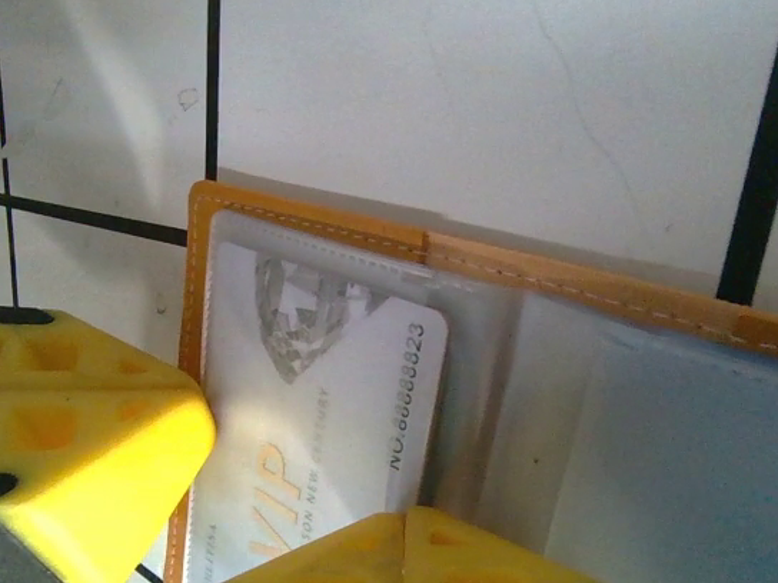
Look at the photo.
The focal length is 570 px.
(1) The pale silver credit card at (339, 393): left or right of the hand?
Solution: For the pale silver credit card at (339, 393), it's left.
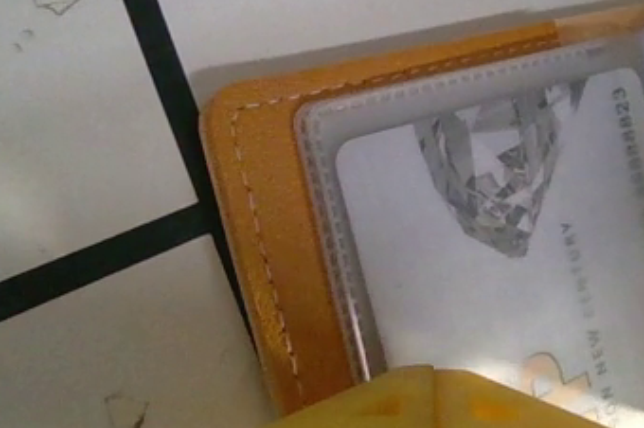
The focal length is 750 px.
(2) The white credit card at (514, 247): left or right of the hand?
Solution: For the white credit card at (514, 247), it's right.
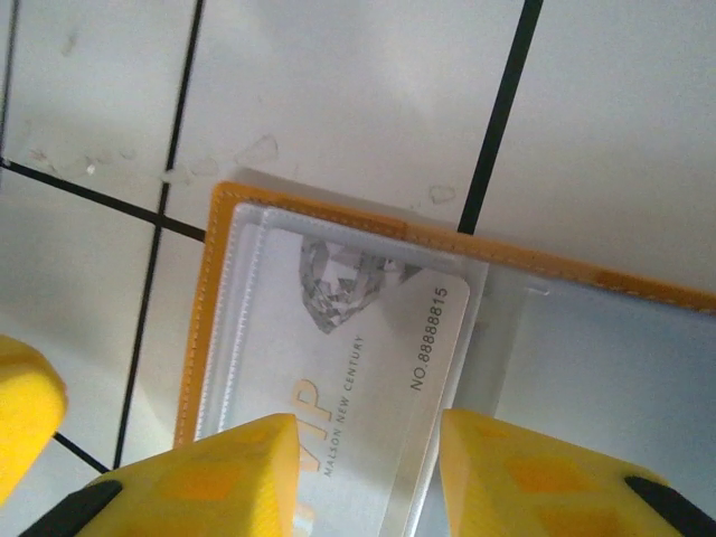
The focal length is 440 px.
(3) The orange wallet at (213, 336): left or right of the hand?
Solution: For the orange wallet at (213, 336), it's left.
